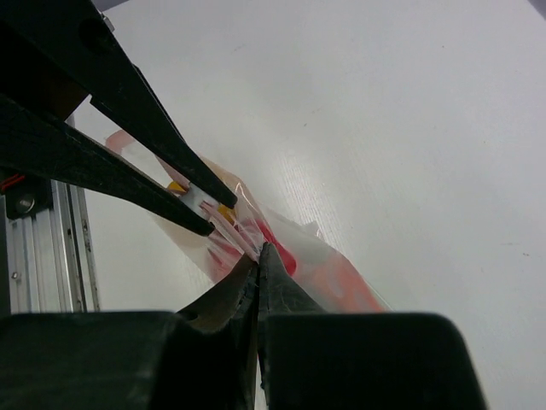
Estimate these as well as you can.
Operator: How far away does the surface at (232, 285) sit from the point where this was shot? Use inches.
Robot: 3.8
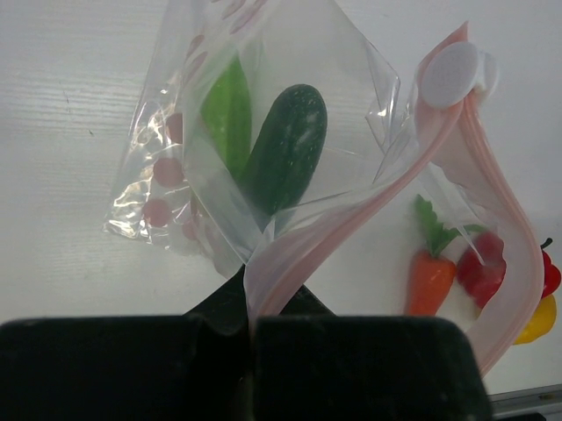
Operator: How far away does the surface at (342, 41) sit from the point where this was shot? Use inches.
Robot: 12.2
